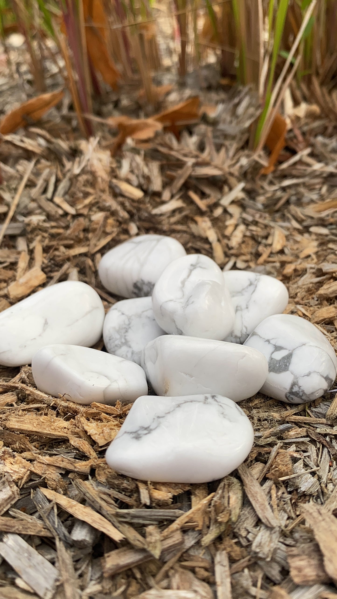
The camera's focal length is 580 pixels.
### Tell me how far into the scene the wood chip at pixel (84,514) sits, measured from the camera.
13 cm from the camera.

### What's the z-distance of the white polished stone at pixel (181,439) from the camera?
It's about 13 cm away.

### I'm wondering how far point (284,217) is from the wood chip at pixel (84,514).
I'd say 13 cm.

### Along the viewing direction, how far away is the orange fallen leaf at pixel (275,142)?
Looks like 22 cm.

